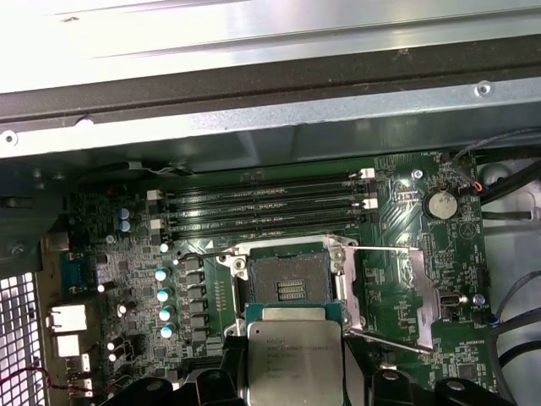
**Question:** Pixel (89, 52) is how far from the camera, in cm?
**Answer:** 27.0 cm

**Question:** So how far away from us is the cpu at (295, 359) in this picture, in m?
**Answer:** 0.144 m

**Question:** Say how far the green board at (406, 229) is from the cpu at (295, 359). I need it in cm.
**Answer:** 14.0 cm

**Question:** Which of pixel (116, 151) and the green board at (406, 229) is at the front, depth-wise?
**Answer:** pixel (116, 151)

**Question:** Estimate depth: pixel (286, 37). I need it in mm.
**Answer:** 267 mm

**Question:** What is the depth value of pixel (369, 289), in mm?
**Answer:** 242 mm

